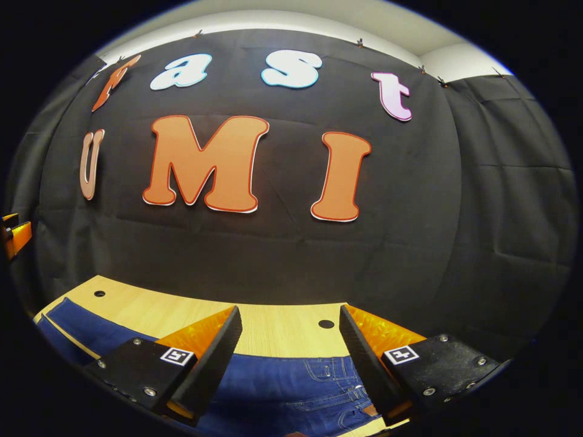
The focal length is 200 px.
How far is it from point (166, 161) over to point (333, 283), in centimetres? 73.8 centimetres
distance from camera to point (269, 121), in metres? 0.502 metres
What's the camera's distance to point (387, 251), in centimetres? 68.1 centimetres
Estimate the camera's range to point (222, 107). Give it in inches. 18.3 inches
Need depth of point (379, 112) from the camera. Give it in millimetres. 550 millimetres
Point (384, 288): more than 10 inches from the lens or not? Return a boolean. true
